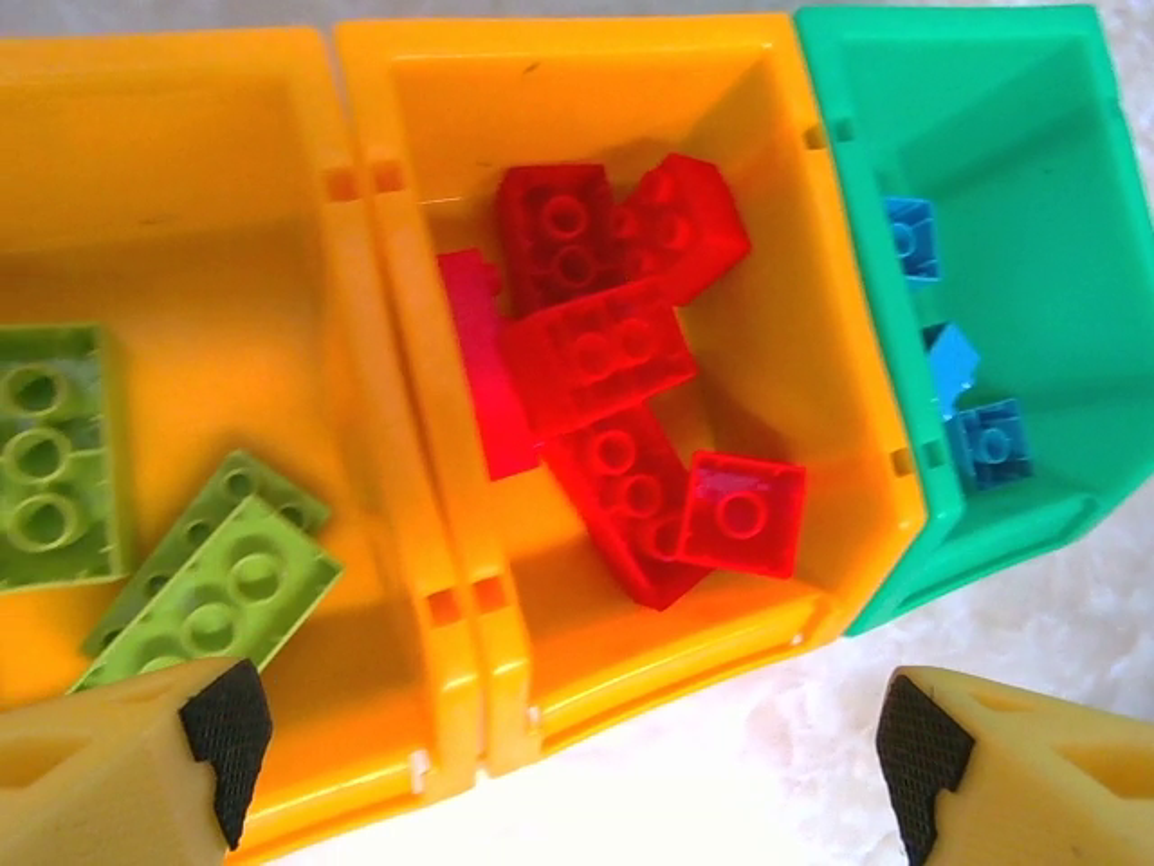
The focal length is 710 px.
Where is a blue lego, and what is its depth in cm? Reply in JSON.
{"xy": [987, 433], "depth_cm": 26.5}
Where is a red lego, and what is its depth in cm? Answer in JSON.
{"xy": [743, 513], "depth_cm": 20.3}
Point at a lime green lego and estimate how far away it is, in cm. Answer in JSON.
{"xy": [242, 477], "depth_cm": 19.3}
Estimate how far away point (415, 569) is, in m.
0.142
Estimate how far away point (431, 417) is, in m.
0.145
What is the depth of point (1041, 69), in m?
0.234
